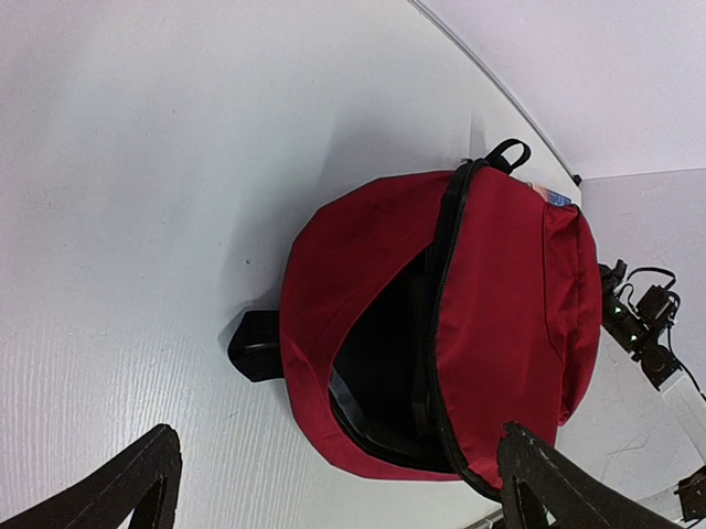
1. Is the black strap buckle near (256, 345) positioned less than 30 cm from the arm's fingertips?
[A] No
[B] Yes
B
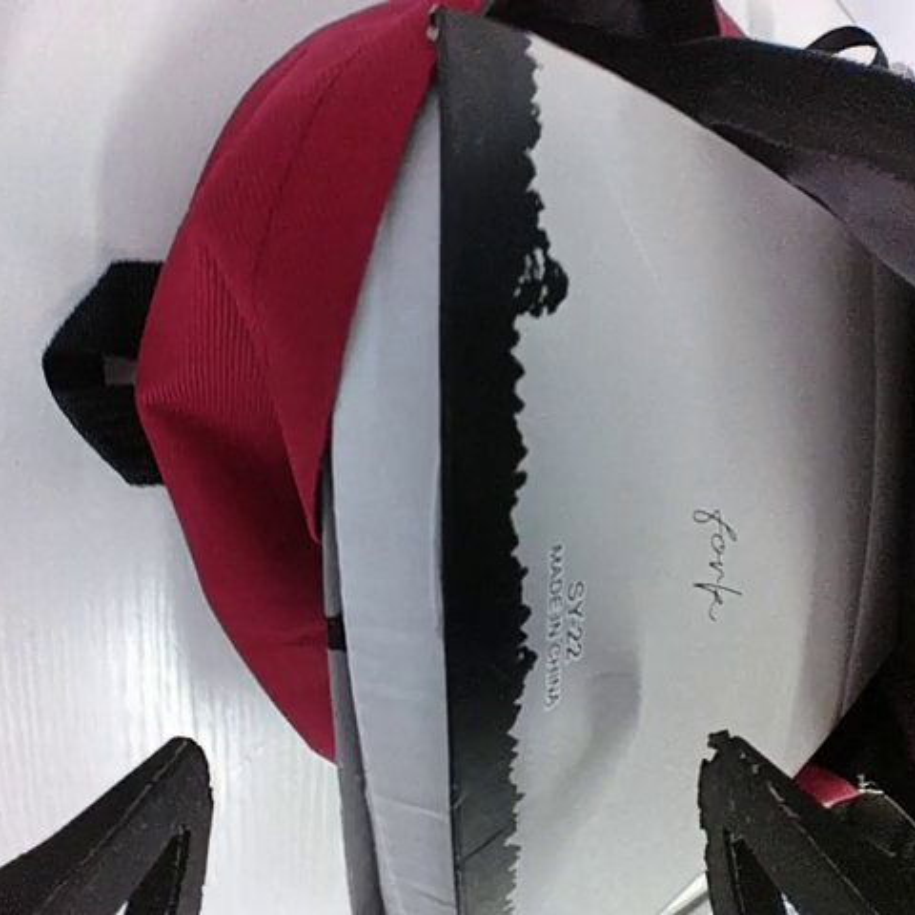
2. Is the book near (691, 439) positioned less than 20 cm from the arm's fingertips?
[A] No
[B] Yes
B
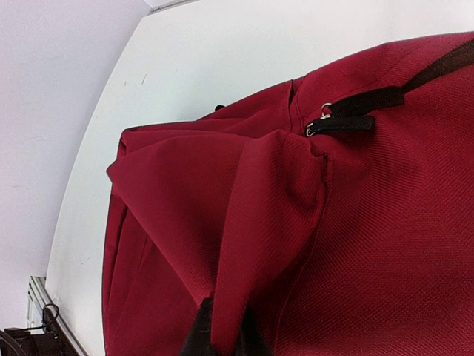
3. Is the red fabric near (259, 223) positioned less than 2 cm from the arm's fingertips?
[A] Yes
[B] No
B
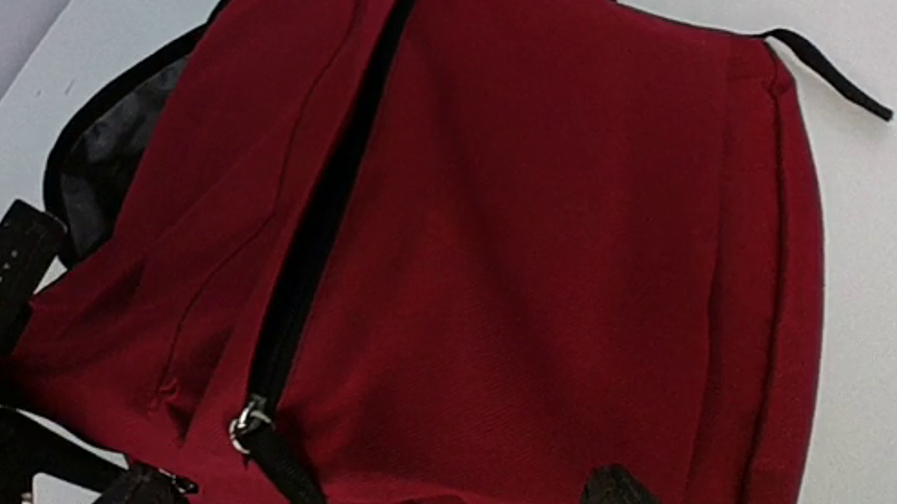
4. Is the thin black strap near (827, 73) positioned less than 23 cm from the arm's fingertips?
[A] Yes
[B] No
B
